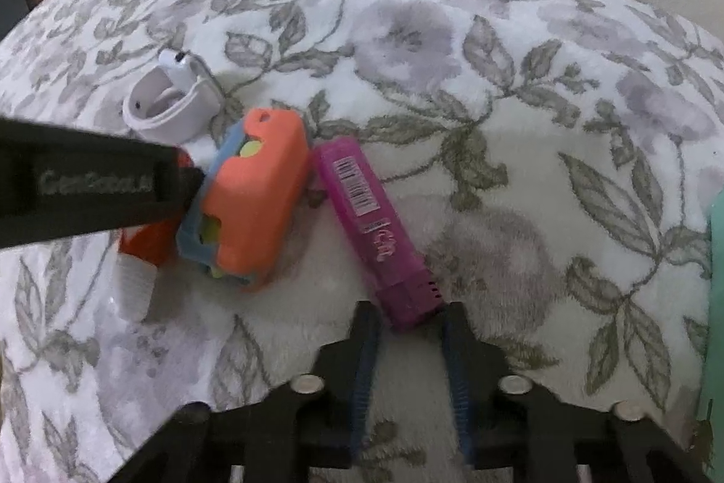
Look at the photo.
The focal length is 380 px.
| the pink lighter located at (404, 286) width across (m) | 0.019 |
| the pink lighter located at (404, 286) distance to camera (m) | 0.123 |
